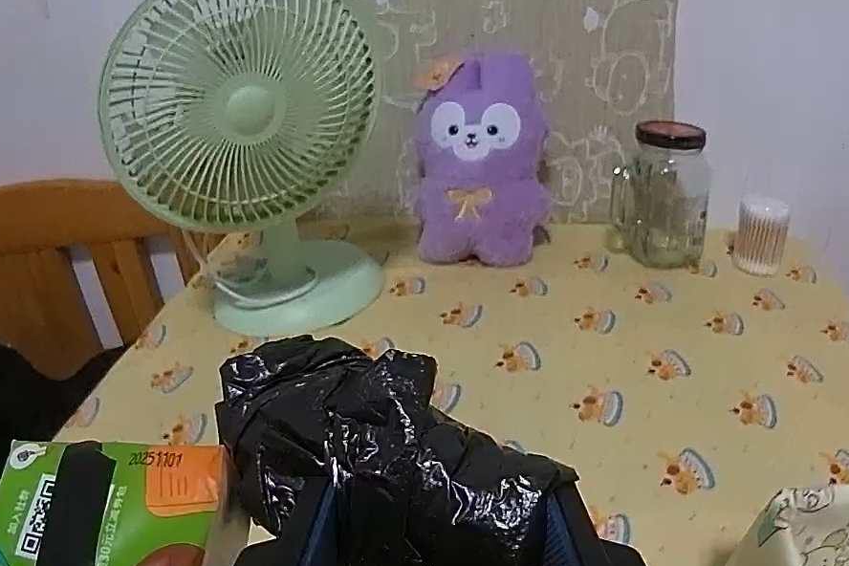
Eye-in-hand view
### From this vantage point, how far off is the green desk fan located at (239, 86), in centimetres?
Around 35.7 cm

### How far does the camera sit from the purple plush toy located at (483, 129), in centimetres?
Around 54.7 cm

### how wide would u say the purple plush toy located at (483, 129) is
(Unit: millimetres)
Around 117 mm

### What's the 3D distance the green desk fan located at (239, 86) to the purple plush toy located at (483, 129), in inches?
Around 10.3 in

